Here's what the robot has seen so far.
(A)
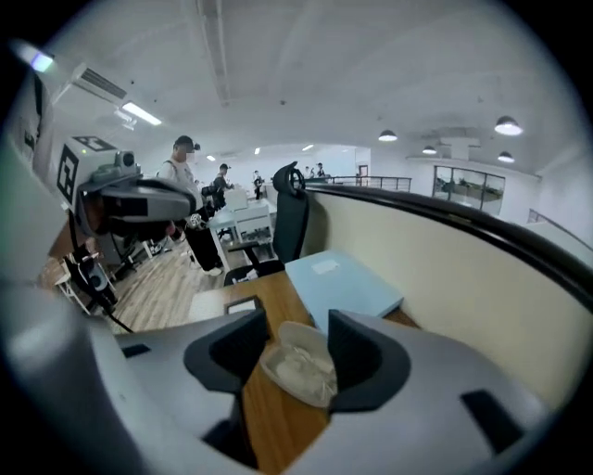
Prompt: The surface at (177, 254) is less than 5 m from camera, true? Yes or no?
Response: Yes.

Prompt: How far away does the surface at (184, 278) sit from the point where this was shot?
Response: Roughly 1.67 m.

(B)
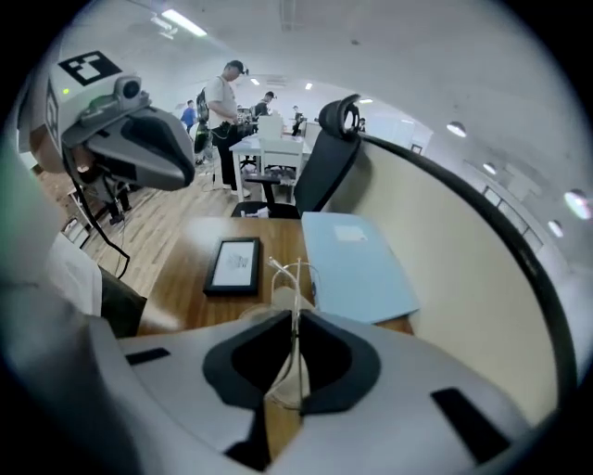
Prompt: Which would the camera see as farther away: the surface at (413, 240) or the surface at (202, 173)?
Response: The surface at (202, 173), I'd say.

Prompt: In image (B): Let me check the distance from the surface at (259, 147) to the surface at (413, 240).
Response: Looks like 1.39 m.

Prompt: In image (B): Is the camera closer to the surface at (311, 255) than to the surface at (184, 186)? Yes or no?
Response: No.

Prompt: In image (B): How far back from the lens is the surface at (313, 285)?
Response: About 0.28 m from the camera.

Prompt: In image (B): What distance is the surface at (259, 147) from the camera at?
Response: 1.16 m.

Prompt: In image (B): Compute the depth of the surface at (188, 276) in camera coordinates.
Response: Close to 0.27 m.

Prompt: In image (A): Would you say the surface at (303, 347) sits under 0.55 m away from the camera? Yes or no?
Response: Yes.

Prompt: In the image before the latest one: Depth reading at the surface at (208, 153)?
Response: Somewhere near 3.40 m.

